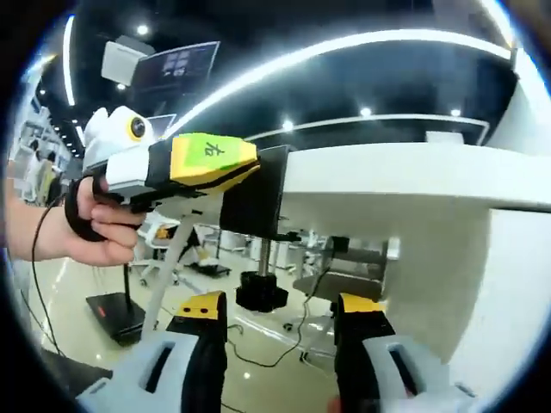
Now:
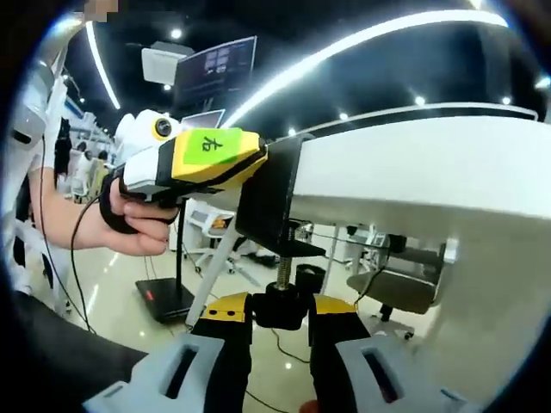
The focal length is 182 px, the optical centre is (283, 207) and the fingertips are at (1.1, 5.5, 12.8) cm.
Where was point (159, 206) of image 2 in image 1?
[131, 211]
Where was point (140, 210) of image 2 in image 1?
[110, 214]
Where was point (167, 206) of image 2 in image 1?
[139, 211]
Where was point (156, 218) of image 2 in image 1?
[125, 223]
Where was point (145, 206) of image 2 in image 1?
[117, 210]
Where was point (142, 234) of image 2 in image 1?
[110, 241]
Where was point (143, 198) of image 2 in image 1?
[119, 201]
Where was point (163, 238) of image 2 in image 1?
[132, 246]
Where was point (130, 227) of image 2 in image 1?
[96, 234]
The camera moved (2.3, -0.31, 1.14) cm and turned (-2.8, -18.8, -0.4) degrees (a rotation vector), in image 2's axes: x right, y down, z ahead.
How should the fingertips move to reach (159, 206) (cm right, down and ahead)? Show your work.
In image 1: (131, 211)
Lens distortion: too large to triangulate
Depth by eye: about 14.7 cm
Right of the camera: about -12.1 cm
Down from the camera: about 0.0 cm
Offset = (right, down, depth) - fingertips = (-12.1, 0.0, 14.7) - (1.1, 5.5, 12.8) = (-13.2, -5.5, 1.9) cm
Would closing now pinch that exact spot? no
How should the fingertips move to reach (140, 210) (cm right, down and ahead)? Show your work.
In image 1: (110, 214)
Lens distortion: too large to triangulate
Depth by eye: about 13.6 cm
Right of the camera: about -13.9 cm
Down from the camera: about 0.3 cm
Offset = (right, down, depth) - fingertips = (-13.9, 0.3, 13.6) - (1.1, 5.5, 12.8) = (-15.0, -5.2, 0.8) cm
Would closing now pinch that exact spot? no
